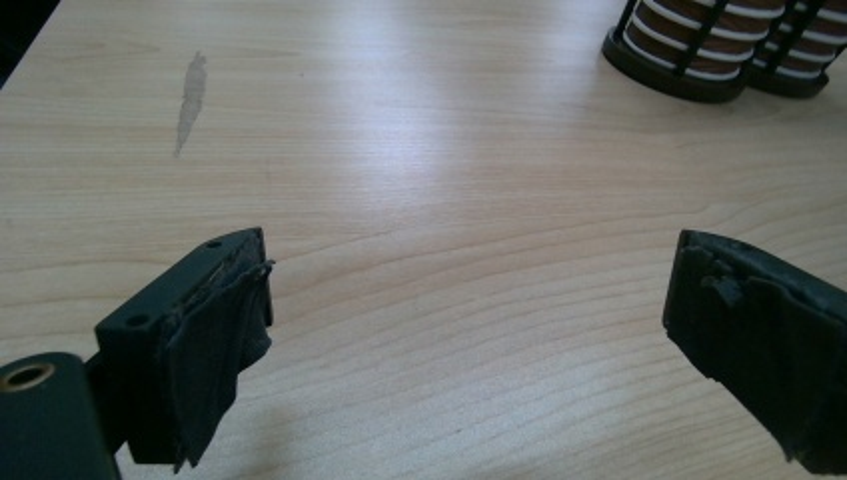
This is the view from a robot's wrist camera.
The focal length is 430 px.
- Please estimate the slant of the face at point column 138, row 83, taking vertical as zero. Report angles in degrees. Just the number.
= 90
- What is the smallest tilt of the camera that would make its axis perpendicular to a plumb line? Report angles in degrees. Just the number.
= 46
